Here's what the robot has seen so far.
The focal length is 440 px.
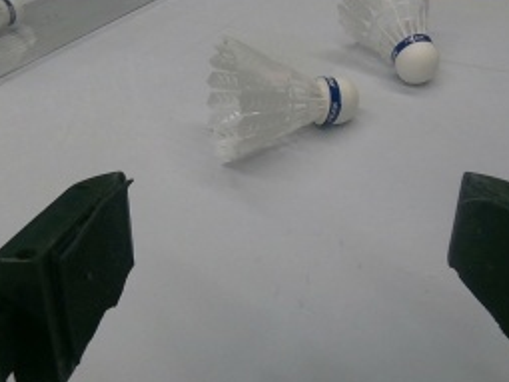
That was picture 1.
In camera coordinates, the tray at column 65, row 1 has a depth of 357 mm.
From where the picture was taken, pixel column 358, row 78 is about 281 mm away.
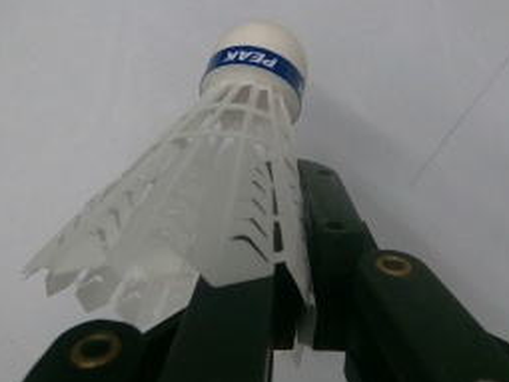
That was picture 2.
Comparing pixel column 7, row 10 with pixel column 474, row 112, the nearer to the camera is pixel column 474, row 112.
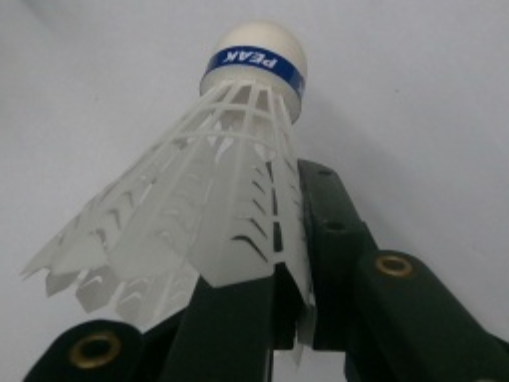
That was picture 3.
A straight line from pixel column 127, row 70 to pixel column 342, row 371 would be 147 mm long.
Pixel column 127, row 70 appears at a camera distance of 189 mm.
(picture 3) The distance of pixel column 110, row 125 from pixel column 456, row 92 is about 138 mm.
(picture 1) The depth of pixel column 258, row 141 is 217 mm.
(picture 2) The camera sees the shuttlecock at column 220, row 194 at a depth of 78 mm.
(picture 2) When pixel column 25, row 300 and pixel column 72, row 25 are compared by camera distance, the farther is pixel column 72, row 25.
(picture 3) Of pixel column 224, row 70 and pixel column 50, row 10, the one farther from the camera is pixel column 50, row 10.
